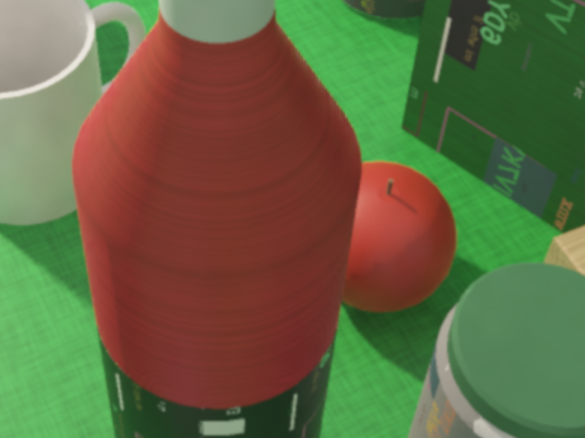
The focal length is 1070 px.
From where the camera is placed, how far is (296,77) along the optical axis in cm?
28.9

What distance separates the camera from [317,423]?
0.42 metres

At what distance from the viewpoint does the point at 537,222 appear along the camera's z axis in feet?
2.00

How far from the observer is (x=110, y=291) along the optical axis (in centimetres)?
32.8

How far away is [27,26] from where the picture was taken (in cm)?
58.8

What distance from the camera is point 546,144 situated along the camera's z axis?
57.0 centimetres

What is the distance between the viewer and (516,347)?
1.376 ft

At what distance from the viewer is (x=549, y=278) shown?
439 millimetres
